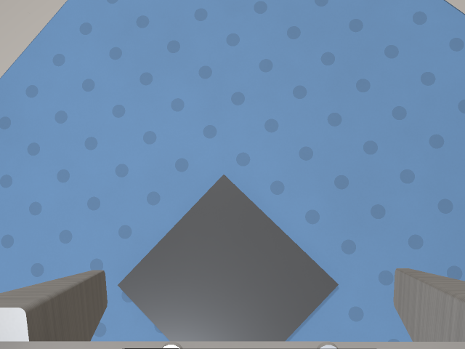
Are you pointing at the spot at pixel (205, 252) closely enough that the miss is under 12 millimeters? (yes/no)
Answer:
No
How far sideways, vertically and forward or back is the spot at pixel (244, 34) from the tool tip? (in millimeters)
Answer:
Left: 2 millimeters, up: 106 millimeters, forward: 102 millimeters
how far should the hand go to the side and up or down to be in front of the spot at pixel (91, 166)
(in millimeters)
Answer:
Left: 90 millimeters, up: 32 millimeters
